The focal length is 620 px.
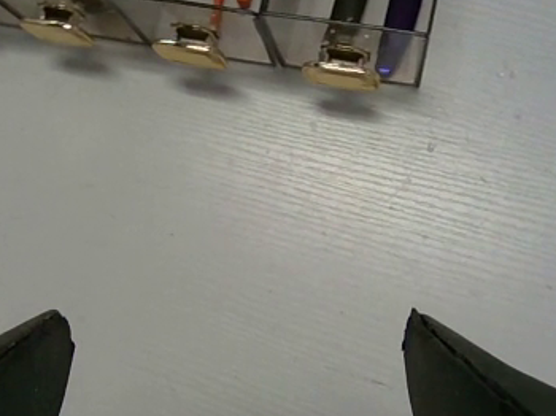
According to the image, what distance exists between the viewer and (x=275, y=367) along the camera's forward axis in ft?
1.10

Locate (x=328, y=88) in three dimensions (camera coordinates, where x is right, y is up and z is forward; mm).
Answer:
(28, 67, 357)

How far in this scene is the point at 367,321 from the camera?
0.33 metres

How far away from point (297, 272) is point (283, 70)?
116mm

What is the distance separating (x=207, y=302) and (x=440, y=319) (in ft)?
0.42

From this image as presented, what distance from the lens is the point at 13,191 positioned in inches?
14.90

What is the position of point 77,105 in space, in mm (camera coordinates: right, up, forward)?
(-122, 62, 381)

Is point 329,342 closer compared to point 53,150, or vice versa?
point 329,342

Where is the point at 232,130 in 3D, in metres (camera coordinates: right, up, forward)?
(-0.026, 0.044, 0.362)

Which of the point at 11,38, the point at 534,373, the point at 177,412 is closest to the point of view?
the point at 534,373

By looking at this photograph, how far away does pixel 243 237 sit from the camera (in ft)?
1.15

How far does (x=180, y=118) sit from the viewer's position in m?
0.37

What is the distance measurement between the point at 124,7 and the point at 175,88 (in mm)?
57

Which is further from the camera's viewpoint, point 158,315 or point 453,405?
point 158,315

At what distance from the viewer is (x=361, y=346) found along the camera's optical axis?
1.082ft

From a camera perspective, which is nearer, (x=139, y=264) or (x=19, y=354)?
(x=19, y=354)

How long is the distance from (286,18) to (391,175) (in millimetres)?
101

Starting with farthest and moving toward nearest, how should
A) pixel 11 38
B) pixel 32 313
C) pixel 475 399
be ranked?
pixel 11 38 → pixel 32 313 → pixel 475 399

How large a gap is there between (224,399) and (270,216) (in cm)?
10.5

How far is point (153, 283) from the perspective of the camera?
13.96 inches

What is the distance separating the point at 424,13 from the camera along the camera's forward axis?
352mm

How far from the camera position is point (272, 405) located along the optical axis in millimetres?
332

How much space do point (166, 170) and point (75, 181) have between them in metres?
0.06
